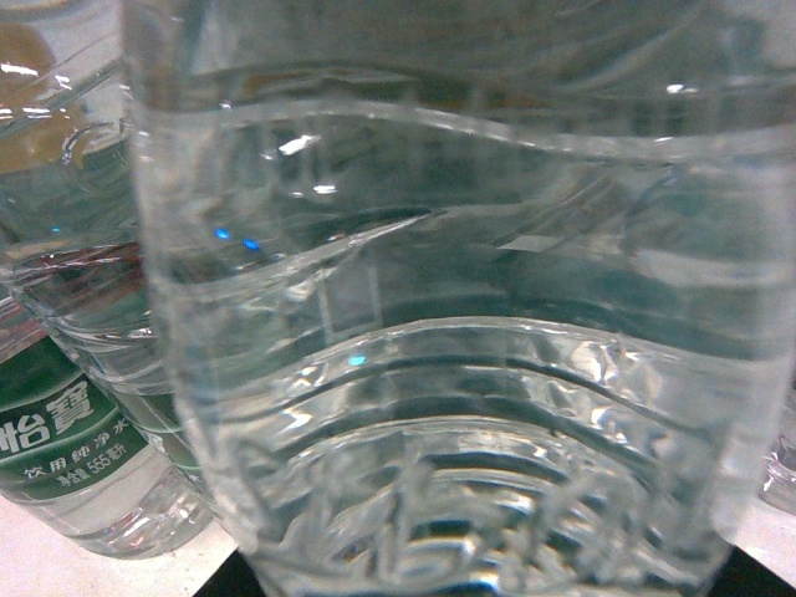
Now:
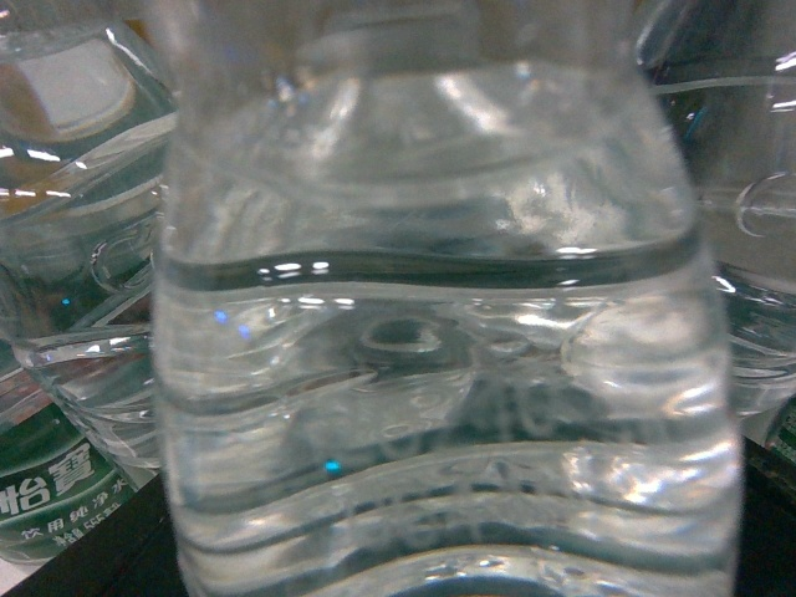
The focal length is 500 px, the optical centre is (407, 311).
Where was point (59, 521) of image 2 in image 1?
[61, 461]
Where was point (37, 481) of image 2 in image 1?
[36, 419]
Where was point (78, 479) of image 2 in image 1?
[78, 418]
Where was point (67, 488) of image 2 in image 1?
[67, 426]
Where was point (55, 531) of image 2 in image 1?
[58, 471]
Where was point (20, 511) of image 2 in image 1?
[20, 449]
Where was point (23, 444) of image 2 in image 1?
[17, 379]
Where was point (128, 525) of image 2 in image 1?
on the gripper
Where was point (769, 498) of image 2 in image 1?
on the gripper
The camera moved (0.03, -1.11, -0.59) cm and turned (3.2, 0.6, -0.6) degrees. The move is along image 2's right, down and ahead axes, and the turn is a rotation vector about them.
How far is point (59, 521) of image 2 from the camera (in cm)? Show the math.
Same point in image 1: (61, 461)
Lens distortion: small
Without the rotation = (61, 461) rotated by (-3.2, -0.6, 0.6) degrees = (45, 489)
Parallax in y = 489 - 521 = -32 px
Pixels from centre = 489 - 311 = 178 px
Depth = (focal length · move down - pixels from centre · move ahead) / parallax = (500 · (-1.11) - 178 · (-0.59)) / (-32) = (-555 - (-105.02)) / (-32) = -449.98 / (-32) = 14.1 cm
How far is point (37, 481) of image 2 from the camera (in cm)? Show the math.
Same point in image 1: (36, 419)
Lens distortion: small
Without the rotation = (36, 419) rotated by (-3.2, -0.6, 0.6) degrees = (21, 446)
Parallax in y = 446 - 481 = -35 px
Pixels from centre = 446 - 311 = 135 px
Depth = (focal length · move down - pixels from centre · move ahead) / parallax = (500 · (-1.11) - 135 · (-0.59)) / (-35) = (-555 - (-79.65)) / (-35) = -475.35 / (-35) = 13.6 cm
